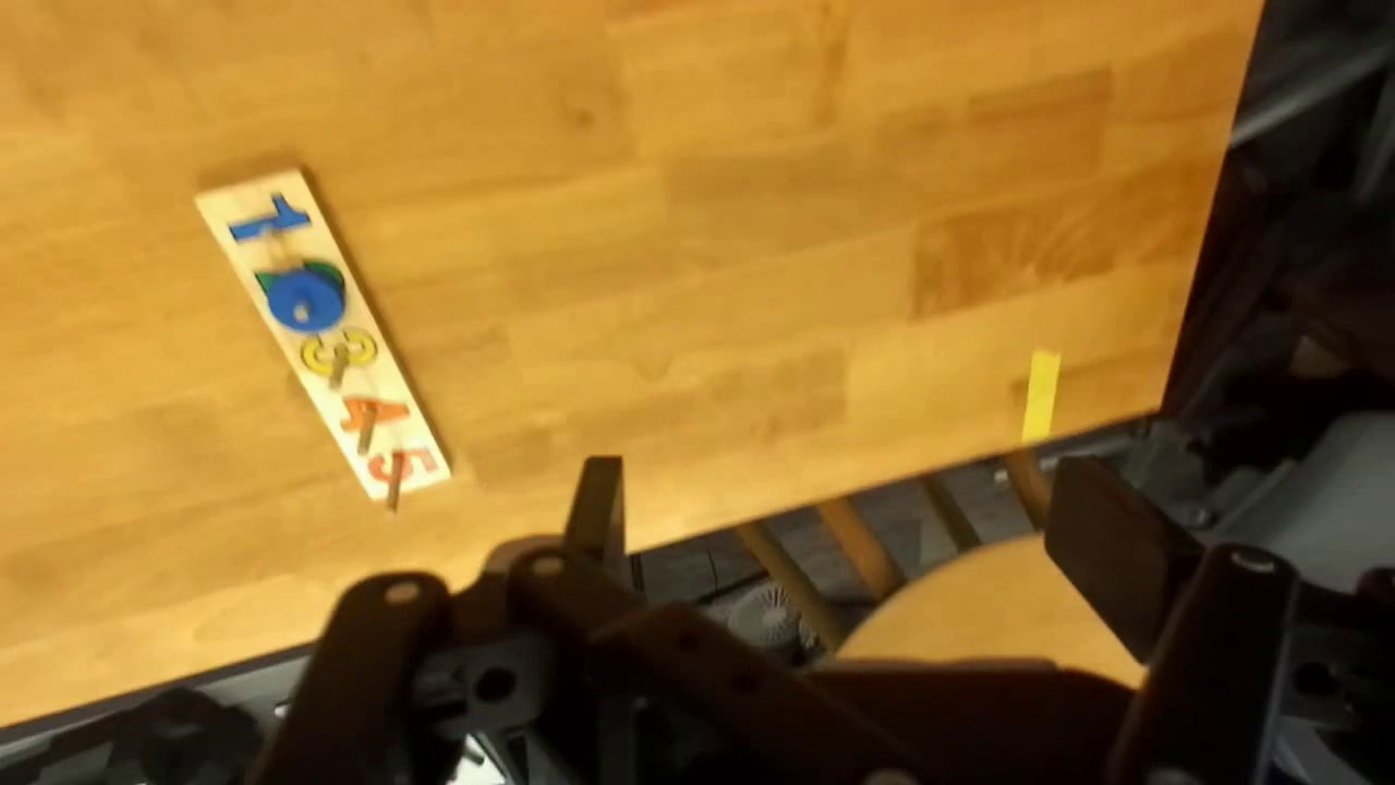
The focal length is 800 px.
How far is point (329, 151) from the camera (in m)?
0.41
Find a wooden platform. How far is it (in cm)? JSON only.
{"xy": [376, 382], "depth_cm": 47.9}
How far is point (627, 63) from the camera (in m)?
0.42
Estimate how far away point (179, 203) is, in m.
0.41
